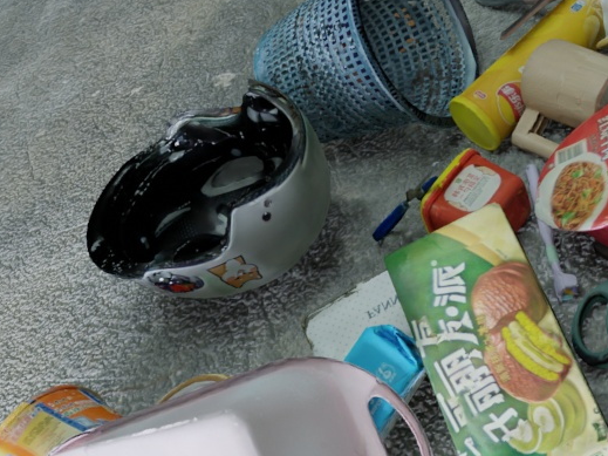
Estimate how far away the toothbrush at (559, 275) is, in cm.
103.7
